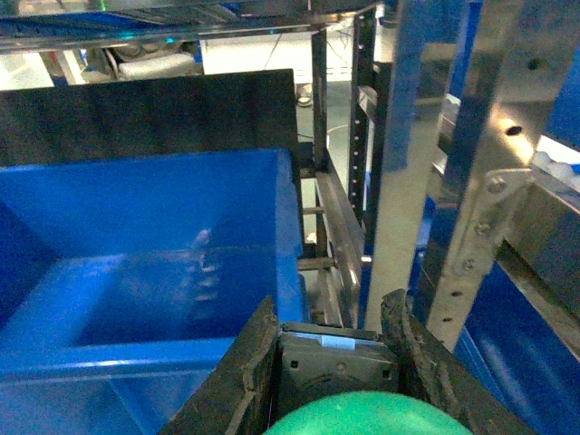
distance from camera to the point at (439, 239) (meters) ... 0.384
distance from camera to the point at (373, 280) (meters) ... 0.350
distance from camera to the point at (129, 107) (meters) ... 0.500
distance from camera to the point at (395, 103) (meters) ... 0.246
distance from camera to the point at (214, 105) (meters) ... 0.502
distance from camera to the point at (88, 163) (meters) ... 0.525
